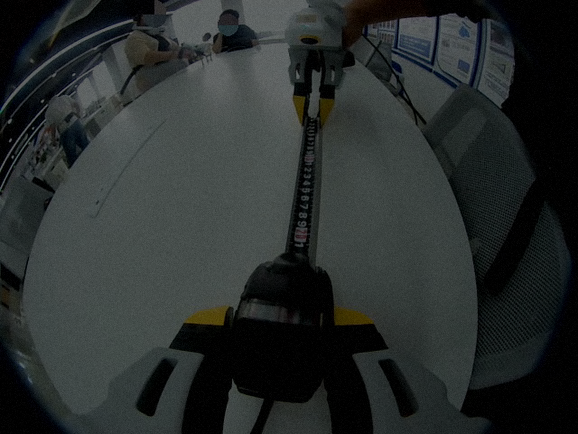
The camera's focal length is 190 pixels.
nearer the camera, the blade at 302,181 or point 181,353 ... point 181,353
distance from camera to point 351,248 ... 17 cm
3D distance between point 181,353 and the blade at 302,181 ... 20 cm
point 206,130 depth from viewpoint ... 31 cm
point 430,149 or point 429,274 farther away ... point 430,149
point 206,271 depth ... 17 cm
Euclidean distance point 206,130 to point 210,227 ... 22 cm
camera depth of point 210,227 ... 19 cm
